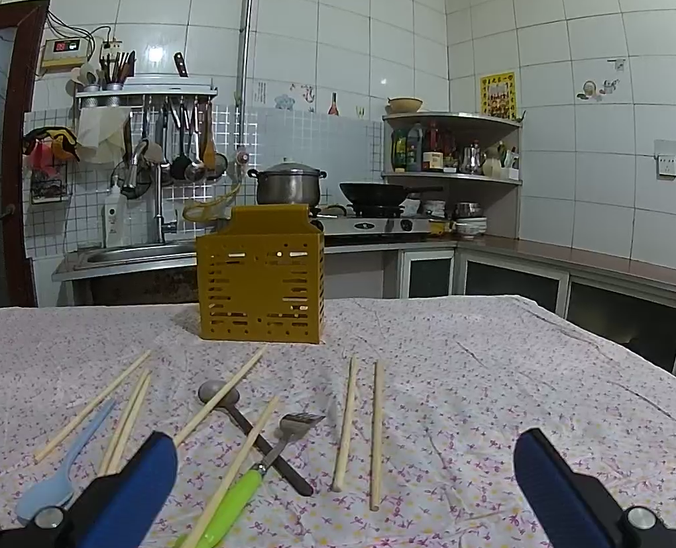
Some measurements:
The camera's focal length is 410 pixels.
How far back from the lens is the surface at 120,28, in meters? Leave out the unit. 1.34
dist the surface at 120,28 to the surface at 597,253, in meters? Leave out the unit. 2.31
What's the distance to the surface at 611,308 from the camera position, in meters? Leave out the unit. 1.18
